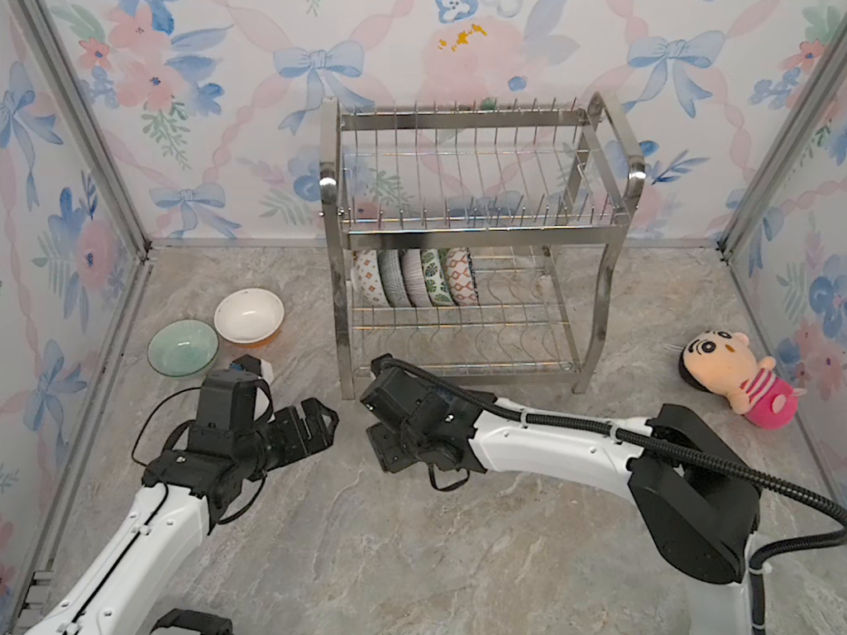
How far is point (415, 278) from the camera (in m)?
1.02
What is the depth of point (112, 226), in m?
1.18
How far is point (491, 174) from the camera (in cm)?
114.6
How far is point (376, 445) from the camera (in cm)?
83.0
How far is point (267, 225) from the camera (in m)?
1.22
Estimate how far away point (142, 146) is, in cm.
109.6
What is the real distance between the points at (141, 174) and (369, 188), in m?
0.42
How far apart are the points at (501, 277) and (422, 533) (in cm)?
51.4
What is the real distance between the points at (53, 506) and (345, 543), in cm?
45.9
